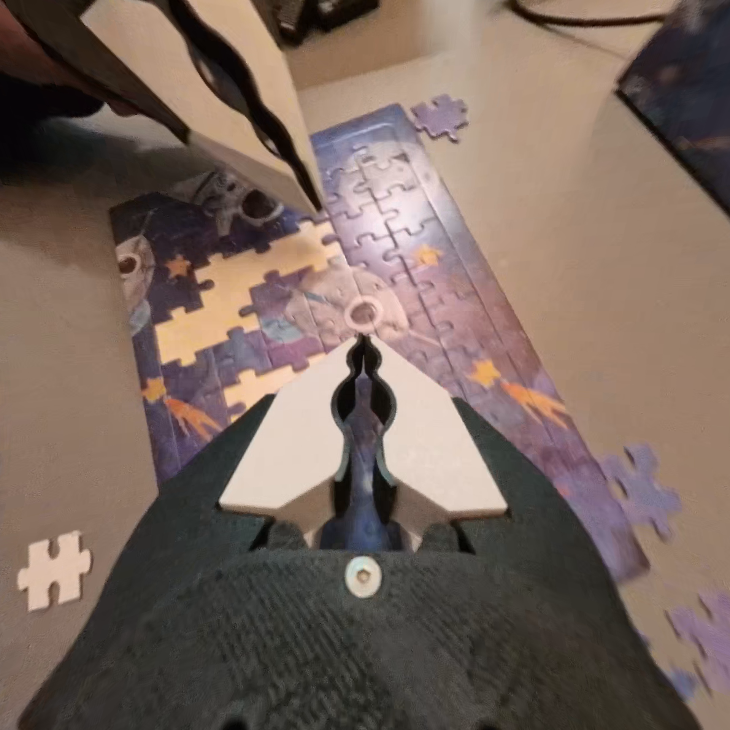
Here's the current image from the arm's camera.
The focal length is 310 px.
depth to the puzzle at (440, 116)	21.6 cm
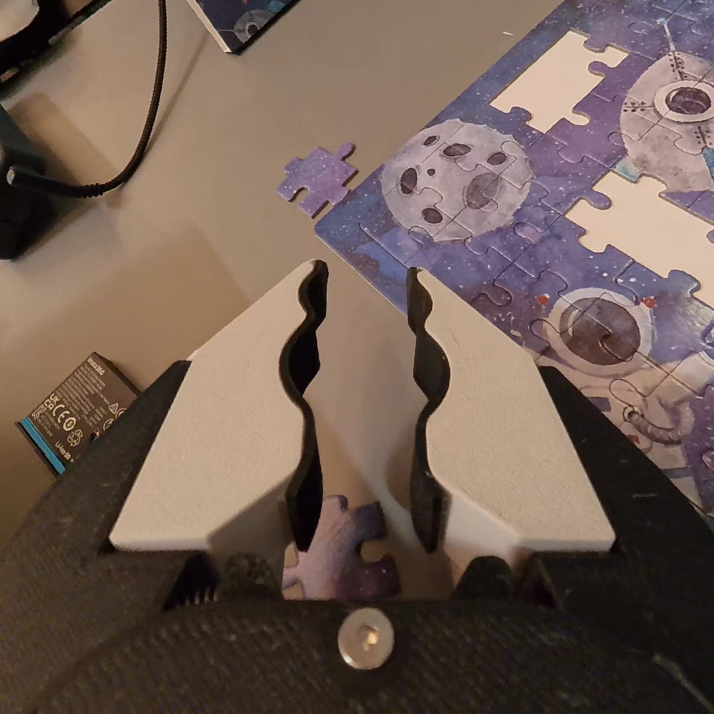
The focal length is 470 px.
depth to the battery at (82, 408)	18.7 cm
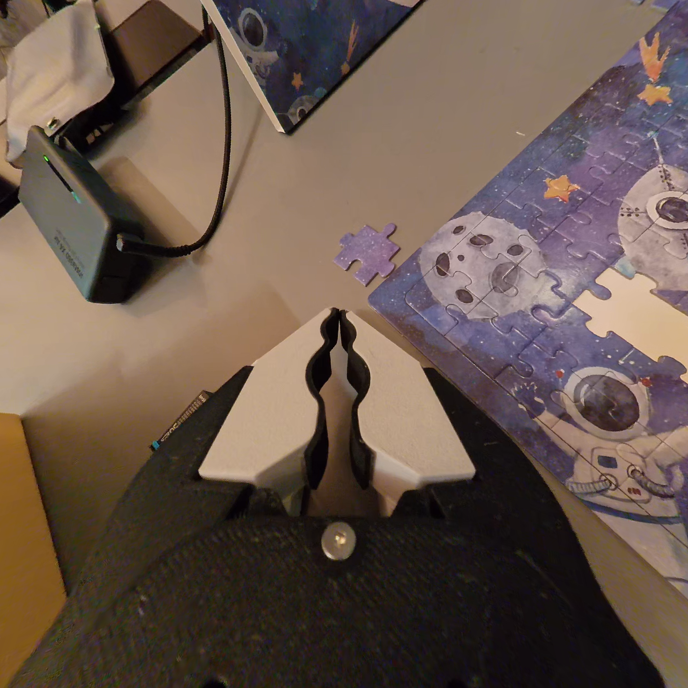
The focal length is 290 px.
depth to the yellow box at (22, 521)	15.3 cm
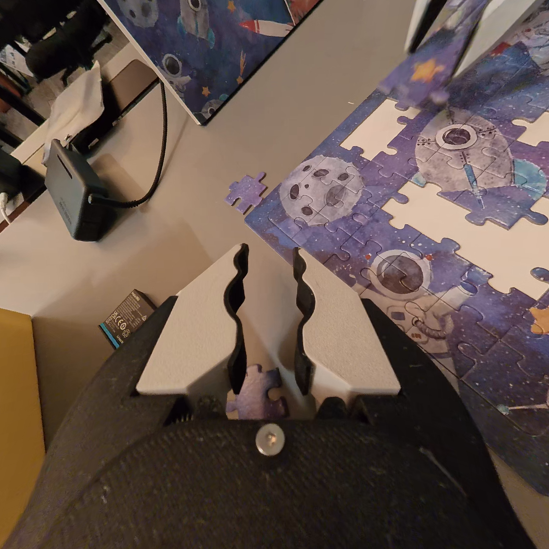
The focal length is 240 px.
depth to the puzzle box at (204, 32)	22.2 cm
